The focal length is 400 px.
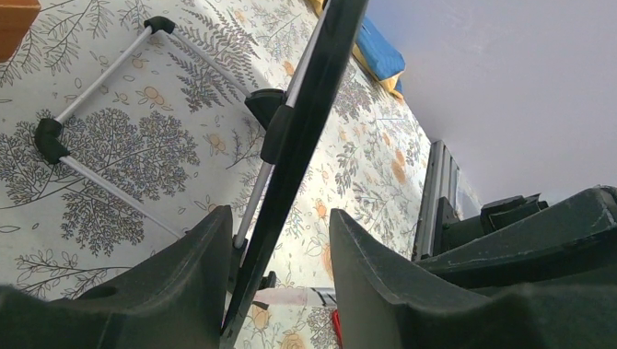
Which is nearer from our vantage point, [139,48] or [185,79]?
[139,48]

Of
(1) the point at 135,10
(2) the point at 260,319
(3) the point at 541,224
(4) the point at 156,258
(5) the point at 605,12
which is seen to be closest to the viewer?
(4) the point at 156,258

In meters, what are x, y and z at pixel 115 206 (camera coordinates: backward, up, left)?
(-0.223, -0.019, 0.112)

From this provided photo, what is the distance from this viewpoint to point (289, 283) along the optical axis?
0.313 m

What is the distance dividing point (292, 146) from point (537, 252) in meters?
0.149

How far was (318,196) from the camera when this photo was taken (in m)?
0.399

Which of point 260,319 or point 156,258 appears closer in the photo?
point 156,258

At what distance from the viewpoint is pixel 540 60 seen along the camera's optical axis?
2.439 ft

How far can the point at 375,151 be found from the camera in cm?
55.9

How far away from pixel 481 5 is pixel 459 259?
0.674 meters

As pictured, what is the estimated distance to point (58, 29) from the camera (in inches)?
9.36

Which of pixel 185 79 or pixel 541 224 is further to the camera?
pixel 185 79

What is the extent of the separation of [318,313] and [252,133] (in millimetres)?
163

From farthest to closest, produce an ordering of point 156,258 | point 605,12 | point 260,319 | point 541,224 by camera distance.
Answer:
point 605,12
point 260,319
point 541,224
point 156,258

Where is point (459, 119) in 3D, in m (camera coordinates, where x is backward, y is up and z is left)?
(-0.840, 0.116, -0.313)

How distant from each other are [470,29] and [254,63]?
1.716 ft

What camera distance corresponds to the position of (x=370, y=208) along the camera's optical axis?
18.84 inches

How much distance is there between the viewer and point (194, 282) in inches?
3.31

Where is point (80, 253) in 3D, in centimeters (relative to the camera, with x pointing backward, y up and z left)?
(-19.8, -4.1, 11.8)

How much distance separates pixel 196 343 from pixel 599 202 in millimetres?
181

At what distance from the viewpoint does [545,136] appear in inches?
31.83

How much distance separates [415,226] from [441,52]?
399mm

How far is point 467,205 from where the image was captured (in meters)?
0.817
